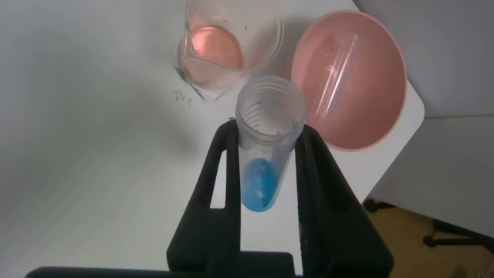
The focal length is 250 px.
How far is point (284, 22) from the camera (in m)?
0.320
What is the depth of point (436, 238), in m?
1.378
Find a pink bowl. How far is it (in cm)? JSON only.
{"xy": [363, 120], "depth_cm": 31.3}
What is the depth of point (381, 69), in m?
0.303
